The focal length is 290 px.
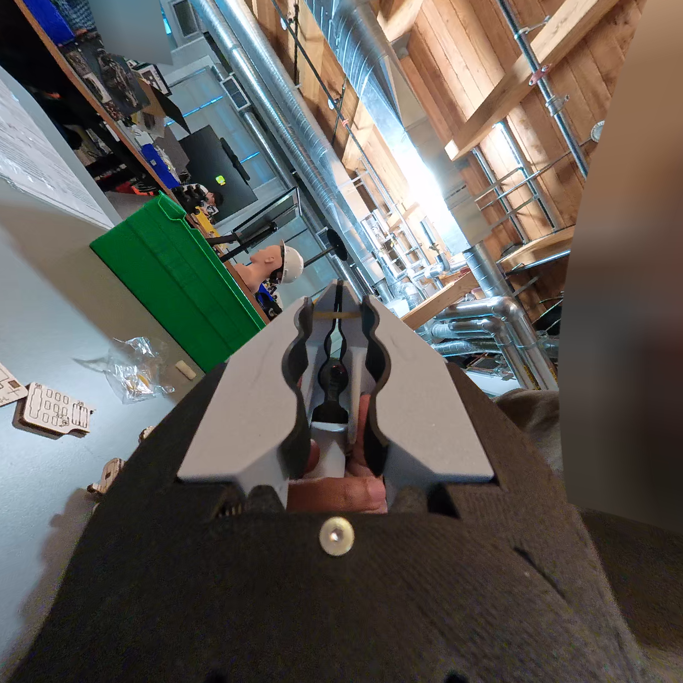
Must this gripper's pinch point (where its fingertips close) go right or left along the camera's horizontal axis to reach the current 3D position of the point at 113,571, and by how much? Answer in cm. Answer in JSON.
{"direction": "left", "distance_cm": 3.9}

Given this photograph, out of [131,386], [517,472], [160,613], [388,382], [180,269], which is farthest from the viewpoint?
[180,269]

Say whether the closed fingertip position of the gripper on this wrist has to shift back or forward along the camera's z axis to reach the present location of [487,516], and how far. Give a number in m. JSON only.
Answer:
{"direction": "back", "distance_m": 0.096}

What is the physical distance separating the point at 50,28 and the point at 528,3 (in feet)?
9.511

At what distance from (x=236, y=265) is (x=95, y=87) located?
1335 millimetres

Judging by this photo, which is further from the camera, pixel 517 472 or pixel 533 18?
pixel 533 18

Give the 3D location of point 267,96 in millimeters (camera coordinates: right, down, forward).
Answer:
(-1272, -4216, 4940)

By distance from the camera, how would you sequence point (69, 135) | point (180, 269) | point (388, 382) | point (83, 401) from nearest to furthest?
point (388, 382), point (83, 401), point (180, 269), point (69, 135)

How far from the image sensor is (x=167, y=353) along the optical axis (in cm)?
27.9

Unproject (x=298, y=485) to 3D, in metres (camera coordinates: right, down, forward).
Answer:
(-0.023, 0.077, 0.152)

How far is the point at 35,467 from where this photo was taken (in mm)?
134

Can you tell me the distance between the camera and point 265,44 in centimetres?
430.7

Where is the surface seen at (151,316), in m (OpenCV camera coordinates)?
(-0.245, -0.033, 0.369)

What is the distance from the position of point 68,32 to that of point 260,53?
396.8 cm

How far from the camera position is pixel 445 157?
2509 mm

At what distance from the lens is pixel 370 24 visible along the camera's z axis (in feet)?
7.463

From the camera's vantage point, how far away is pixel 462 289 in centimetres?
311.4

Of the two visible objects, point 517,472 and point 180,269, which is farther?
point 180,269

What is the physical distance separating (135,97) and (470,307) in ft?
9.894

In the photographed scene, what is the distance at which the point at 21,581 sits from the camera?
0.106 meters

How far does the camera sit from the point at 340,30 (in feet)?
7.689

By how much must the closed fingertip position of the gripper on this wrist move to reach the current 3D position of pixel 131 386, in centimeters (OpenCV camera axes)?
(-17.2, 5.1, 8.2)

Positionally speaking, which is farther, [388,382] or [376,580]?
[388,382]

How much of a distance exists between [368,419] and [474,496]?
29 millimetres

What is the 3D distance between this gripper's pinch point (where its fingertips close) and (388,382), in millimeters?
71

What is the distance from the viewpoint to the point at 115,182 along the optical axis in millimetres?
2594

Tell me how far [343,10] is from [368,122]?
1.616 metres
